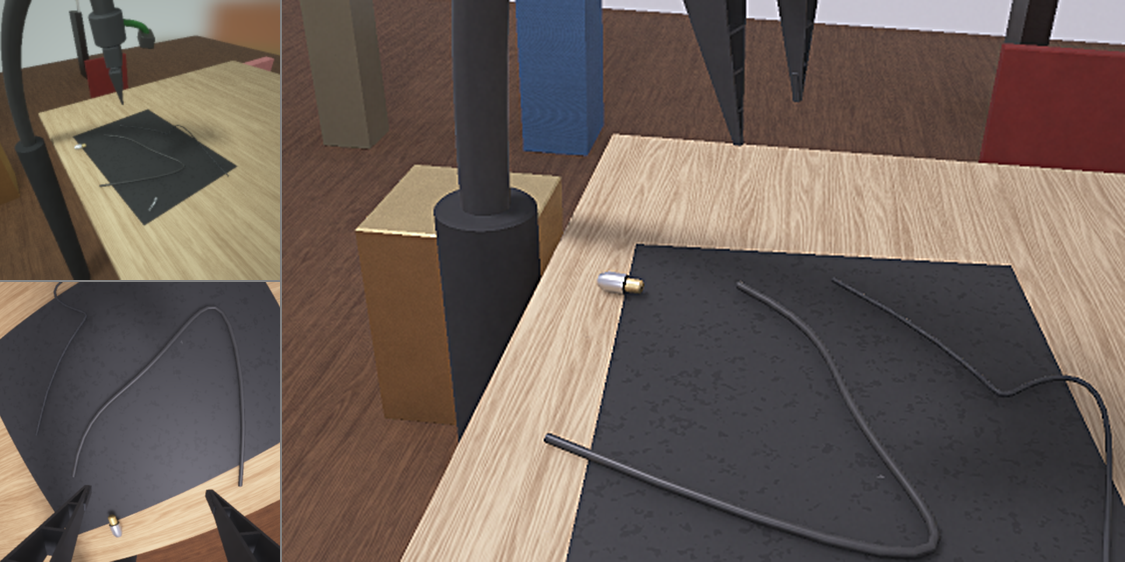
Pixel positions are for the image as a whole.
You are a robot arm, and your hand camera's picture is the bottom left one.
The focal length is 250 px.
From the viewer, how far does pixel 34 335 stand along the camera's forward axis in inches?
12.80

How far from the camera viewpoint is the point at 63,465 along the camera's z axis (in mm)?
352

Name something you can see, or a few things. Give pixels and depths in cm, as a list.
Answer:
- plug (115, 526): 34.2 cm

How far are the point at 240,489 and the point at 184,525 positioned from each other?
0.316 feet

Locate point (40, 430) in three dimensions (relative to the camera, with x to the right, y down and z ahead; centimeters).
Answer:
(-14.3, 1.2, 34.7)

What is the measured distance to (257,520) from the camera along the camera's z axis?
1.310 metres

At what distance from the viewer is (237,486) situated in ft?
1.086

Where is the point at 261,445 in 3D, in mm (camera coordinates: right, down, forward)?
(165, 32, 318)

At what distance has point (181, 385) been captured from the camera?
0.317 m

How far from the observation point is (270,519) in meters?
1.302

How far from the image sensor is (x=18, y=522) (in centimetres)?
38.1

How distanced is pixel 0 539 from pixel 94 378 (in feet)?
1.162

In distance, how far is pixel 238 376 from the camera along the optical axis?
0.302 metres

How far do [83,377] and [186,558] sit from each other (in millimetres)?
1447

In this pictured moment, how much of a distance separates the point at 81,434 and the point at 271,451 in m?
0.264
